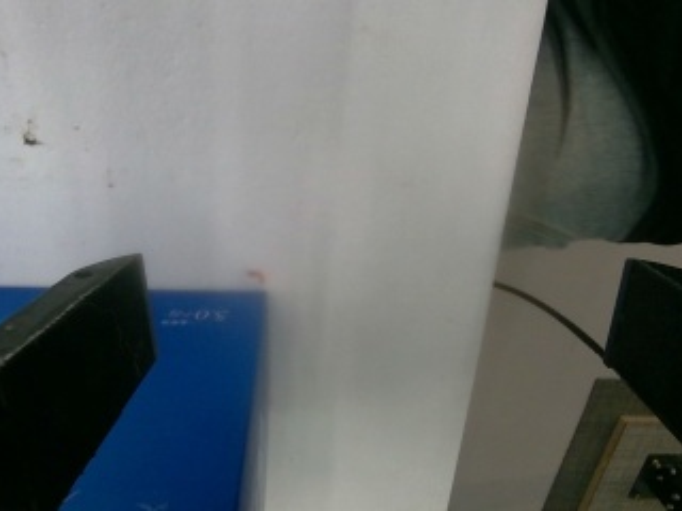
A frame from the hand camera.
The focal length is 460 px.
I'd like to know which is nearer the camera: the surface at column 435, row 228 or the surface at column 235, row 50.
Answer:
The surface at column 235, row 50
Give me the range from the camera to the surface at column 497, row 243. [mm]
Answer:
276 millimeters
Is the surface at column 420, row 394 more remote from the camera than the surface at column 169, row 279? Yes or no?
Answer:
Yes
From where this photo was taken, how far away is the surface at column 612, row 452? [mm]
Answer:
1218 millimeters
